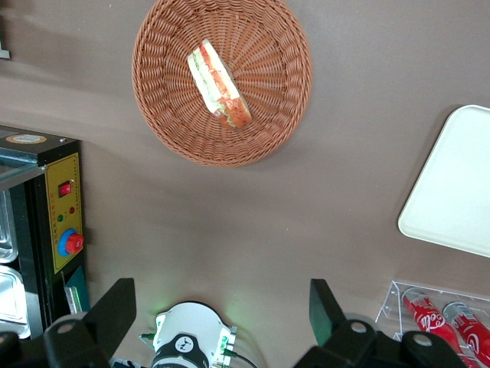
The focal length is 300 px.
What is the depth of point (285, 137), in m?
0.504
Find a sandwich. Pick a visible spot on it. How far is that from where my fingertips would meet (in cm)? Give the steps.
Where the fingertips would meet: at (225, 283), depth ~ 16.3 cm
Sandwich: at (225, 103), depth ~ 42.0 cm
Forward = object depth - fingertip depth = 42.0 - 16.3 = 25.7 cm
Right of the fingertips ~ -1.8 cm
Down from the fingertips ~ -17.2 cm
Total distance = sqrt(forward**2 + right**2 + down**2) = sqrt(25.7**2 + (-1.8)**2 + (-17.2)**2) = 31.0 cm
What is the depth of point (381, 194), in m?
0.582
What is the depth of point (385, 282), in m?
0.654
